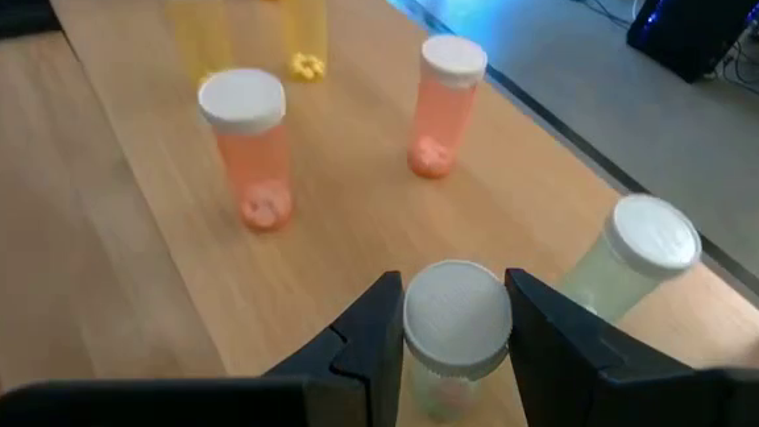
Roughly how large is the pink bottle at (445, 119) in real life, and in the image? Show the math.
Actual span ≈ 6.4 cm
Opposite edges: (439, 177), (456, 37)
Apparent span = √((456 − 439)² + (177 − 37)²) = 141 px
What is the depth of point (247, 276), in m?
0.17
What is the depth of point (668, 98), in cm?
216.0
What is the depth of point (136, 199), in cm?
35.2
